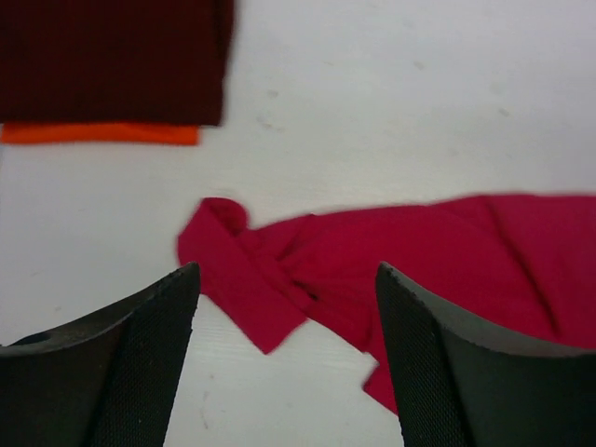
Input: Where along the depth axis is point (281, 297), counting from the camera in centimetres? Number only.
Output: 37.1
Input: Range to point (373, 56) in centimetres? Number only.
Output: 40.5
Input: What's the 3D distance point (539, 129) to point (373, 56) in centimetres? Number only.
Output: 20.0
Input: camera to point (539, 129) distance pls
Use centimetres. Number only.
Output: 39.6
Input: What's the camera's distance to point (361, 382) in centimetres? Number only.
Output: 40.0
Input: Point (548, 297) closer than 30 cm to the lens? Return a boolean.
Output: False
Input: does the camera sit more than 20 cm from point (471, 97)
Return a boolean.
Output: True
